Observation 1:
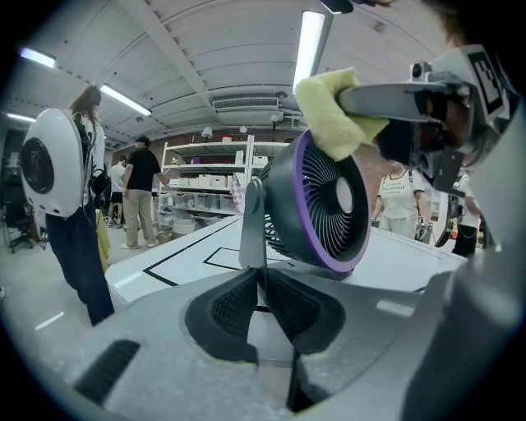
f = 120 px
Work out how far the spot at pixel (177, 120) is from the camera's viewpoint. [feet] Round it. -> 9 feet.
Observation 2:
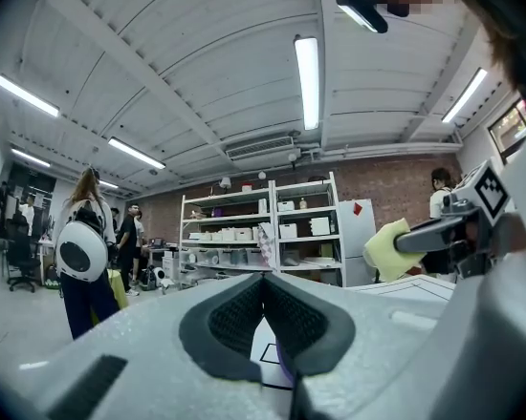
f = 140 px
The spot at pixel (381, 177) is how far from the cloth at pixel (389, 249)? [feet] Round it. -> 11 feet.
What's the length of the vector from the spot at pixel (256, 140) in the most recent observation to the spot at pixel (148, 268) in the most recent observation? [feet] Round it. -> 11 feet.
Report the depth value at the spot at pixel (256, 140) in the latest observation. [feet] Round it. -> 8 feet.
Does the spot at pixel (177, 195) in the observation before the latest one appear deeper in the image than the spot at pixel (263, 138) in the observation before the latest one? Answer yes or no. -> No.
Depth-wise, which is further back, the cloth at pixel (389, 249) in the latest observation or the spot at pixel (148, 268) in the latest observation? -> The spot at pixel (148, 268) in the latest observation.
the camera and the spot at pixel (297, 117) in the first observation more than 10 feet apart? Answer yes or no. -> No.
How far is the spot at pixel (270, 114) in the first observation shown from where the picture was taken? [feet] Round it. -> 7 feet.
